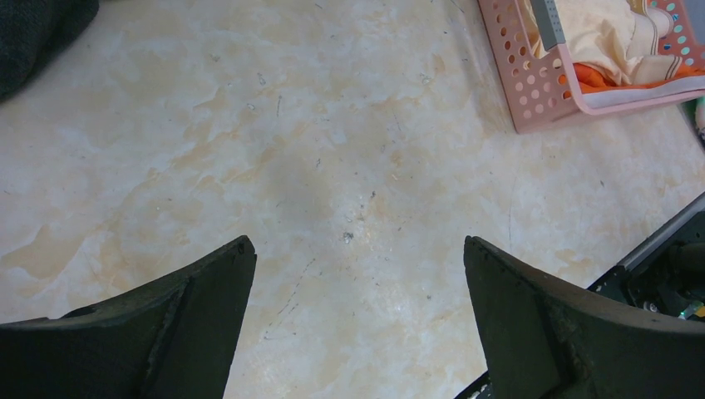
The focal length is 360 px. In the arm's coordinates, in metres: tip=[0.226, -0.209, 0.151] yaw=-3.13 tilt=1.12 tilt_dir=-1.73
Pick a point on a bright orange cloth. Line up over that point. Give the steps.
Bright orange cloth: at (595, 83)
Going straight down, the gripper lands at: (299, 261)
Error right in the picture ≈ 0.315 m
Error up in the picture ≈ 0.199 m
Picture right, in the arm's axes = (cos(yaw), sin(yaw)) = (cos(-3.13), sin(-3.13)) = (-1.000, -0.012)
Picture up, in the arm's axes = (-sin(yaw), cos(yaw)) = (0.012, -1.000)
Move = error right · picture right + error up · picture up = 0.315 · (-1.000, -0.012) + 0.199 · (0.012, -1.000) = (-0.313, -0.203) m
Goal = tip + move = (0.226, -0.209) + (-0.313, -0.203) = (-0.087, -0.412) m
Length of the move = √((-0.313)² + (-0.203)²) = 0.373 m
Lined up already (within 0.02 m)? 0.373 ≥ 0.02, so no
